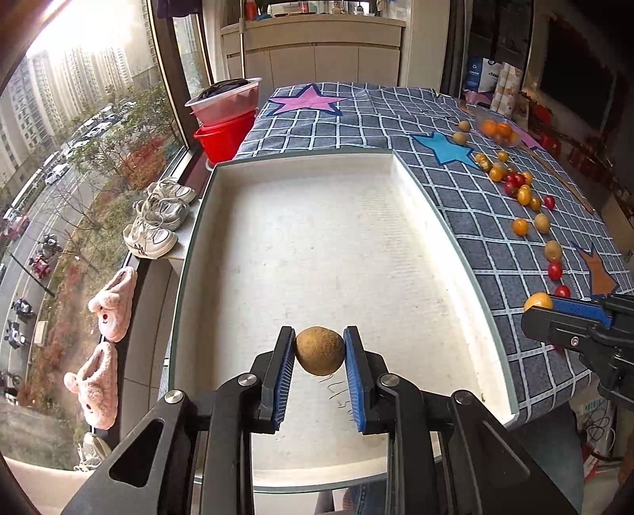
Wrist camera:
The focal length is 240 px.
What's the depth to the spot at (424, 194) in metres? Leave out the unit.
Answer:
0.209
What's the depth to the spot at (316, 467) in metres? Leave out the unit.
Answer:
0.113
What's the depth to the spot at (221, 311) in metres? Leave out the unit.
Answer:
0.175
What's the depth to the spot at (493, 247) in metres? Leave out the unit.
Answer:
0.212
